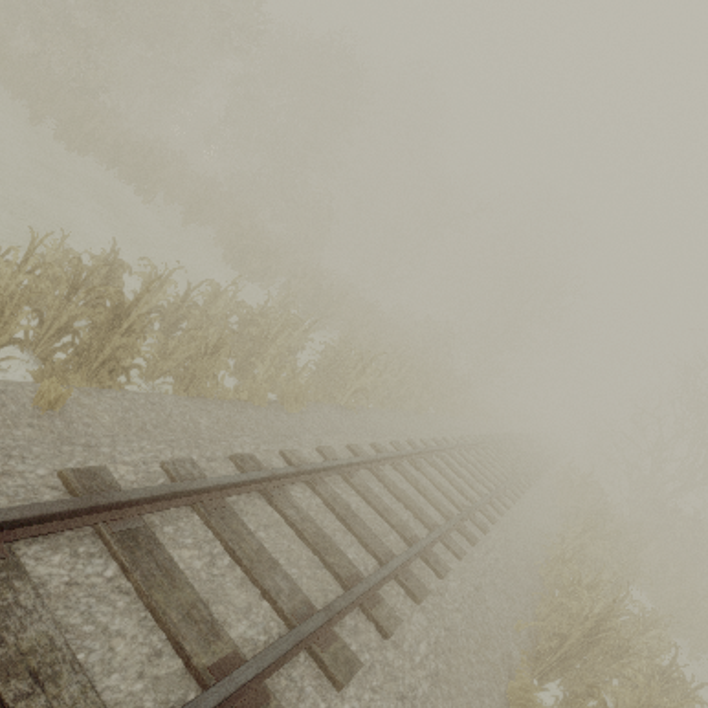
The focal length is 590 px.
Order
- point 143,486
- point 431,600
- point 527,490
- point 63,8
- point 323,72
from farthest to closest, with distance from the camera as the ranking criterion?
point 323,72 → point 63,8 → point 527,490 → point 431,600 → point 143,486

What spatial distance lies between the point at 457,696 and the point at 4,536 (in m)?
4.84

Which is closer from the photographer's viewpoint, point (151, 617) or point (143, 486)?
point (151, 617)

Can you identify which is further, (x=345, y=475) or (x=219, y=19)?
(x=219, y=19)

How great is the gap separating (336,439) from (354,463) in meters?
1.23

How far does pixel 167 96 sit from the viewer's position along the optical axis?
2936cm

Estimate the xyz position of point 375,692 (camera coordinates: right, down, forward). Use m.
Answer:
(0.14, 2.80, 5.06)

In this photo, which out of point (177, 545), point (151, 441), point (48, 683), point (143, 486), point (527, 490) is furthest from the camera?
point (527, 490)

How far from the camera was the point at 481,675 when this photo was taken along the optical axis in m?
7.02

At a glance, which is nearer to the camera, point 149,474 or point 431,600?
point 149,474

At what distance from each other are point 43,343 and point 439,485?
801 cm

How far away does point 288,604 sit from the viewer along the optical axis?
5.07 metres

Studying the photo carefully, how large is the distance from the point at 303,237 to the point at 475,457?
699 inches

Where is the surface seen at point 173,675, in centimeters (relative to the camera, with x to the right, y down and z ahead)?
(-115, 201, 368)

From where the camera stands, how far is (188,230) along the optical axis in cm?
2229

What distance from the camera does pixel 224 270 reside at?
20883mm

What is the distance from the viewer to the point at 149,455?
5533 mm

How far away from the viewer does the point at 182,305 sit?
1000 centimetres
